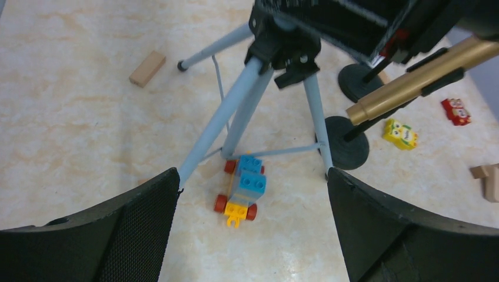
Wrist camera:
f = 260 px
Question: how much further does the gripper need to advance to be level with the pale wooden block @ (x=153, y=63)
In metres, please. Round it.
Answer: Roughly 0.32 m.

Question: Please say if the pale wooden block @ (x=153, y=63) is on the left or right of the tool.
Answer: Hmm, left.

